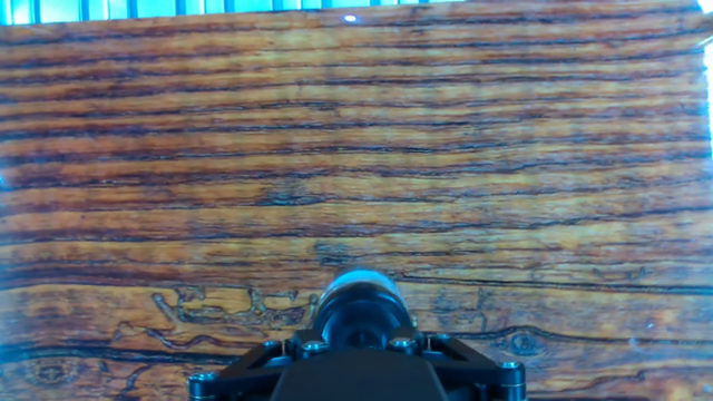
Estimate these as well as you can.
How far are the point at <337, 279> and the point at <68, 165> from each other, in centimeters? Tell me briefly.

The distance of the point at <337, 279> from the point at <68, 165> is about 24.4 cm.

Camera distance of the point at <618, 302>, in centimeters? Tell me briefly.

The distance from the camera to the point at <618, 302> is 41.9 cm.

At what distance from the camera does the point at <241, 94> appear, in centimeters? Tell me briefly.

From the viewpoint of this photo, the point at <241, 94> is 41.7 cm away.

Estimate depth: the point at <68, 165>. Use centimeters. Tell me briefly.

From the viewpoint of this photo, the point at <68, 165> is 41.7 cm away.

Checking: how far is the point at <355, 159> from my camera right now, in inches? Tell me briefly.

The distance between the lens and the point at <355, 159> is 16.4 in.

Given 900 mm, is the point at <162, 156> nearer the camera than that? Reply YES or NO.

YES

